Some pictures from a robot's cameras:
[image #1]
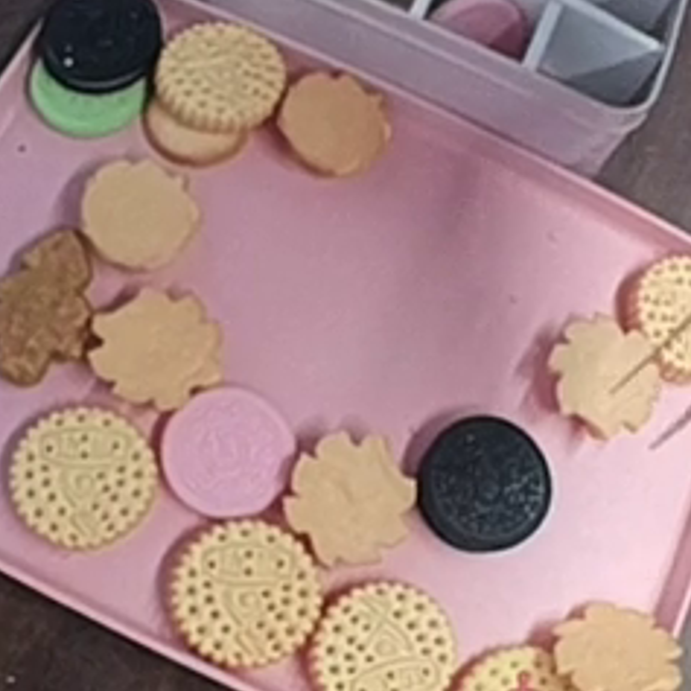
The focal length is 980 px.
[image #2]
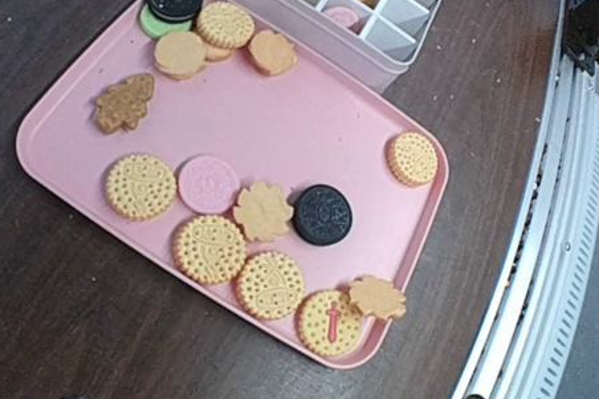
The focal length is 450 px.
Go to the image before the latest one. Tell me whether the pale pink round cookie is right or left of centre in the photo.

Left

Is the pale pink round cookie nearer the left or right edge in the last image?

Left

